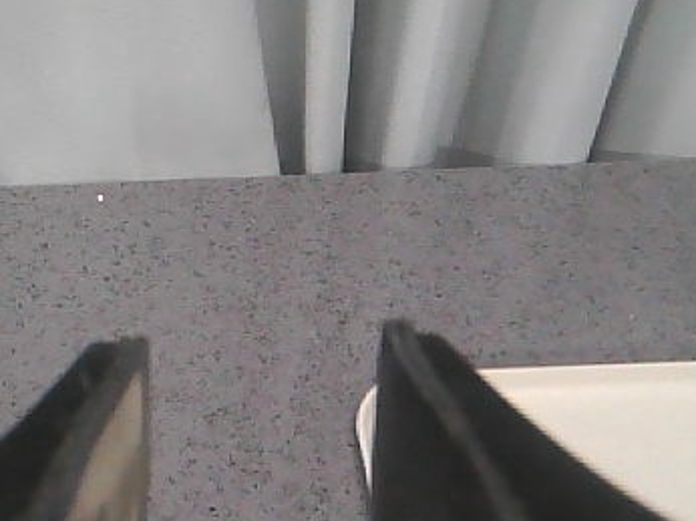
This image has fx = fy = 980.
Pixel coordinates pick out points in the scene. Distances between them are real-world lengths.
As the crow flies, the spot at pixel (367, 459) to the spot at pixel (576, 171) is 283 millimeters.
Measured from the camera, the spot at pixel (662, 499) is 502 millimeters away.
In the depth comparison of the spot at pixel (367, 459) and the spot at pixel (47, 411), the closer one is the spot at pixel (47, 411).
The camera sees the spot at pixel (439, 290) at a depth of 590 millimeters.
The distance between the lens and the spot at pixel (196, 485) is 484 millimeters.
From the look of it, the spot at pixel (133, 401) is 108 millimeters from the camera.
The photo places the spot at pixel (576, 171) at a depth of 680 millimeters.
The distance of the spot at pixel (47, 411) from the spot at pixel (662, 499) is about 454 millimeters.
